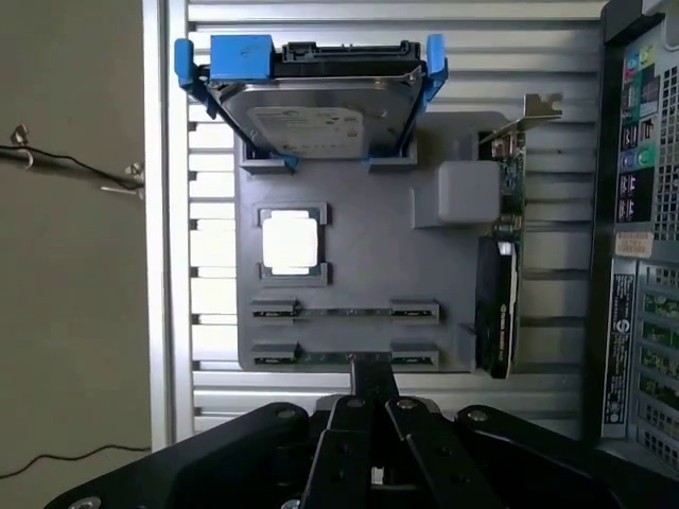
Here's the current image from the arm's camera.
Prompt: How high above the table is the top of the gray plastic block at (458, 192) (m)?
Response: Approximately 0.151 m

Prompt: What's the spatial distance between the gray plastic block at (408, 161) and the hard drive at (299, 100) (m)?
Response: Approximately 0.116 m

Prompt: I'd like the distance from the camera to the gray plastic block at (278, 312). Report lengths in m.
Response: Approximately 0.321 m

